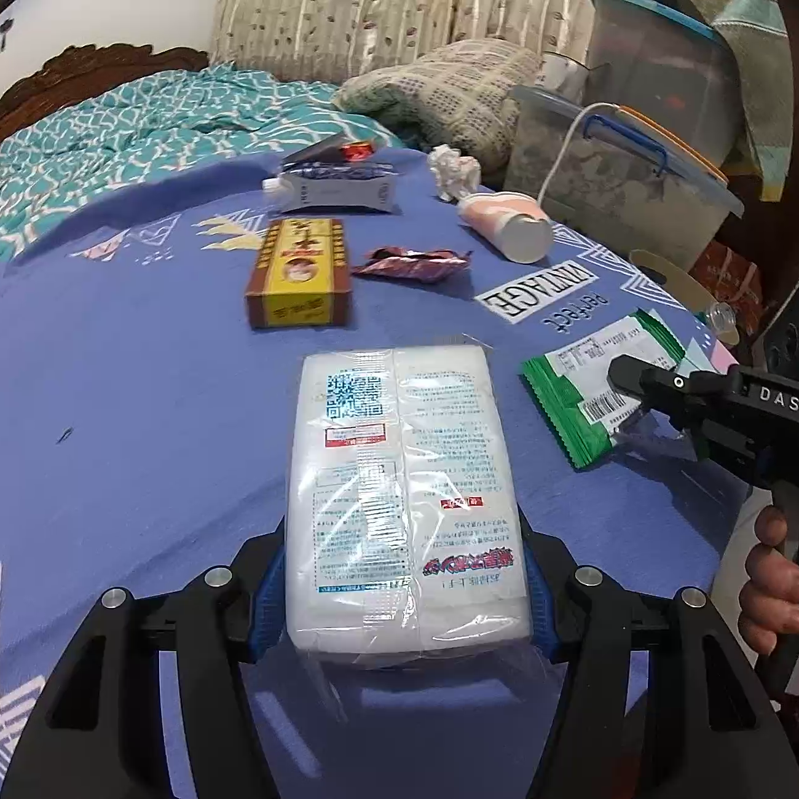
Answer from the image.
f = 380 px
- Which one is less deep in the scene, the white plastic-wrapped pack near (402, 486) or the yellow box near (299, 274)?
- the white plastic-wrapped pack
- For my lab report, what is the width of the white plastic-wrapped pack near (402, 486)?
- I'd say 2.4 inches.
- Which is closer to where the photo was taken from, the crumpled red wrapper near (412, 265) or the blue tablecloth near (107, 400)?
- Closer: the blue tablecloth
